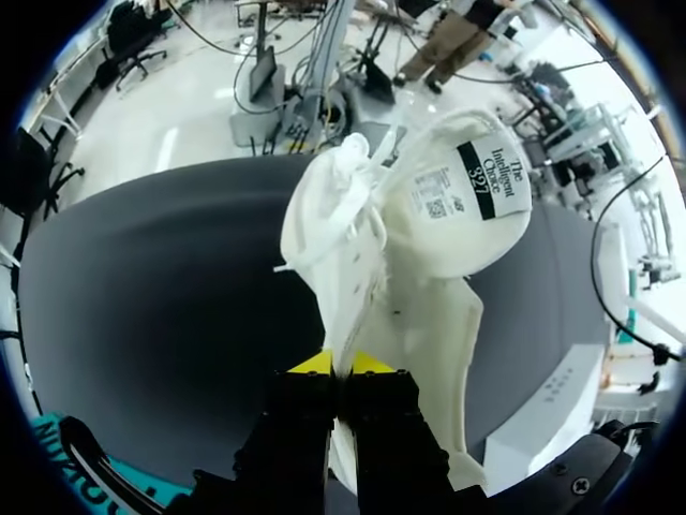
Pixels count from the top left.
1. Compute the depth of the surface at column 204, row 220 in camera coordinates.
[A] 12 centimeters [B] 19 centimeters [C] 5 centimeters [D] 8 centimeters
[B]
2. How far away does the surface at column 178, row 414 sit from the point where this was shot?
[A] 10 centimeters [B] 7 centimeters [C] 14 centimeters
[C]
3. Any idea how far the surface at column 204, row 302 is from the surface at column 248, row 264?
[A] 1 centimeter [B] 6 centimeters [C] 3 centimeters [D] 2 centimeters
[B]
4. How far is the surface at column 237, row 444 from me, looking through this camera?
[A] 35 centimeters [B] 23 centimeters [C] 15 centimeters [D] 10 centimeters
[C]
